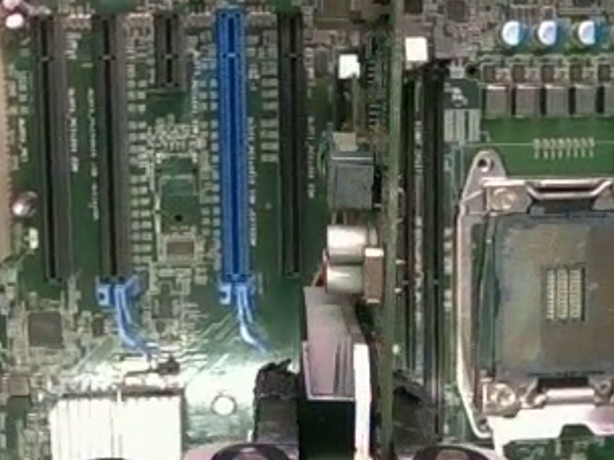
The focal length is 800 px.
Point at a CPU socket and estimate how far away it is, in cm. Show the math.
Pixel: (564, 283)
Opposite edges: (563, 178), (570, 424)
Apparent size = √((570 - 563)² + (424 - 178)²) = 246 px
Physical size ≈ 8.6 cm
Distance = focal length × physical size / apparent size = 800 × 8.6 / 246 = 28.0 cm
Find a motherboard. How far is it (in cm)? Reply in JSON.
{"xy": [580, 41], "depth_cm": 27.0}
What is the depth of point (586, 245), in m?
0.280
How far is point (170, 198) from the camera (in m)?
0.274
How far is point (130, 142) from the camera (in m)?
0.271
